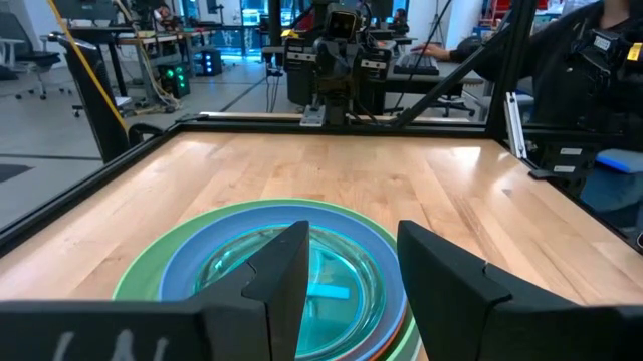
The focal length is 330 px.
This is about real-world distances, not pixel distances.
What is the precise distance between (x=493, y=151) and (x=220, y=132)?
598 mm

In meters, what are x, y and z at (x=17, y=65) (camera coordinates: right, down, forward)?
(-5.105, -1.976, 5.366)

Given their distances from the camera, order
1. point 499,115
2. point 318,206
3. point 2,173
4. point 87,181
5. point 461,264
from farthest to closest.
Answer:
point 2,173
point 499,115
point 87,181
point 318,206
point 461,264

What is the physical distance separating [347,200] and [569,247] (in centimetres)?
27.4

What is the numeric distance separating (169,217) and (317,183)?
22.2 cm

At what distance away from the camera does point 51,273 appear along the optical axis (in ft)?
1.089

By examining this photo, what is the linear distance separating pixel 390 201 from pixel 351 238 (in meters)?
0.167

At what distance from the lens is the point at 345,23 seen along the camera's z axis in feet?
1.772

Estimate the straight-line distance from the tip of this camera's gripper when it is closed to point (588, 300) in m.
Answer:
0.315

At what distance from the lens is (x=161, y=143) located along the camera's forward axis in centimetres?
68.0

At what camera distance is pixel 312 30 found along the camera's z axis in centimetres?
56.4

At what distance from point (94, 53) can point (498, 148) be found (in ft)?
4.993

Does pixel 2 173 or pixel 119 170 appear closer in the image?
pixel 119 170

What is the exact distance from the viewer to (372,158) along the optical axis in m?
0.619

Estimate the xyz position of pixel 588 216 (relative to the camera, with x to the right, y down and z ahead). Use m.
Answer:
(0.356, 0.043, 0.434)

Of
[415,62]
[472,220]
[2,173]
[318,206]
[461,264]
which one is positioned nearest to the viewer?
[461,264]

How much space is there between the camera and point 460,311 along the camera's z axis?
0.222 ft

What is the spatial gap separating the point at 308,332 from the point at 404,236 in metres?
0.178

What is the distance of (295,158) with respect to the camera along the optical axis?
2.026ft

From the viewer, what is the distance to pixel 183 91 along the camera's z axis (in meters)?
4.714

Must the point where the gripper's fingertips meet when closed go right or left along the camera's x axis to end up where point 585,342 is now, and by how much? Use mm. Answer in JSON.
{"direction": "right", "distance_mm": 22}

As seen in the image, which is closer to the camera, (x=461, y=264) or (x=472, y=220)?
(x=461, y=264)

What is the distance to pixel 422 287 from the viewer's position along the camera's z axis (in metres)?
0.086

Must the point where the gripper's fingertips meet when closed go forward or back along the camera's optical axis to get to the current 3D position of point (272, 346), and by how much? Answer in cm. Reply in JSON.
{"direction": "back", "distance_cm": 4.9}

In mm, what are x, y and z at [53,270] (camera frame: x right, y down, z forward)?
(-283, 90, 336)

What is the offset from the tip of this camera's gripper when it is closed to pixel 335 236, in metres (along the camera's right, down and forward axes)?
(0.001, 0.033, 0.217)
